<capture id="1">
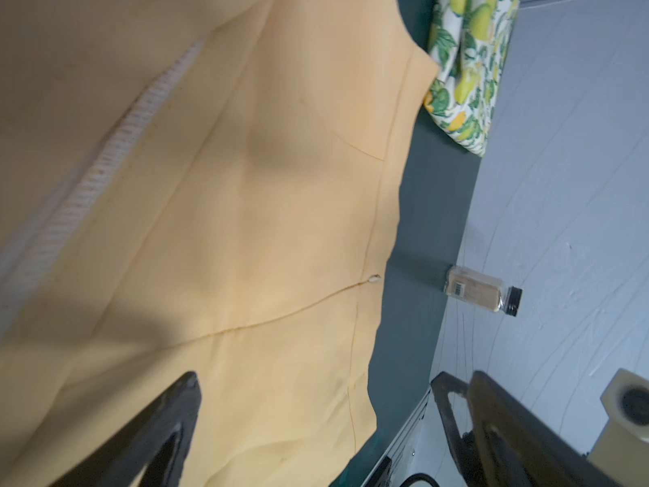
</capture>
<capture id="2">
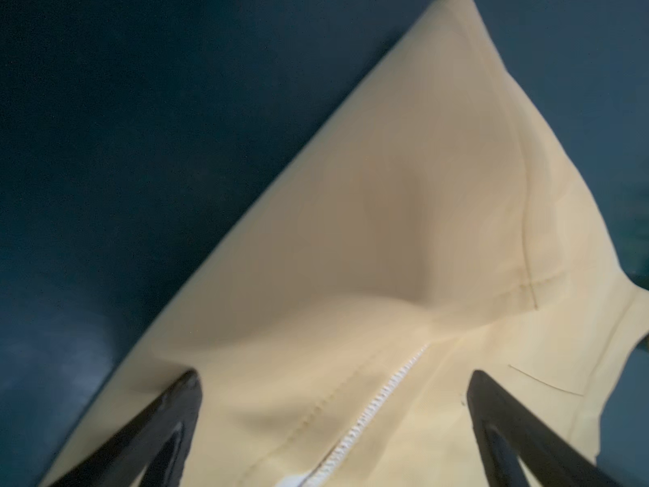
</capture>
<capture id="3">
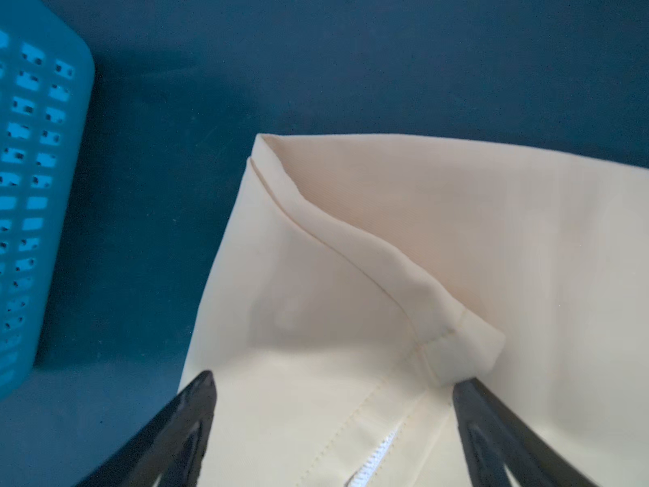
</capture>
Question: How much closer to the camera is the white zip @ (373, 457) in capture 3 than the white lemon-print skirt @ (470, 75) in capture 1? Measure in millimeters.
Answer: 104 millimetres

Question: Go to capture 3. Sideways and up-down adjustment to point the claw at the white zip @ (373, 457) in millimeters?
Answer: right 18 millimetres and down 42 millimetres

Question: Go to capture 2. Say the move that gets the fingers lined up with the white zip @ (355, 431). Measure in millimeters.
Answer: right 12 millimetres and down 46 millimetres

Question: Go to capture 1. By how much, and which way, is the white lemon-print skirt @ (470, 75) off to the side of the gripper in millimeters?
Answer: right 114 millimetres

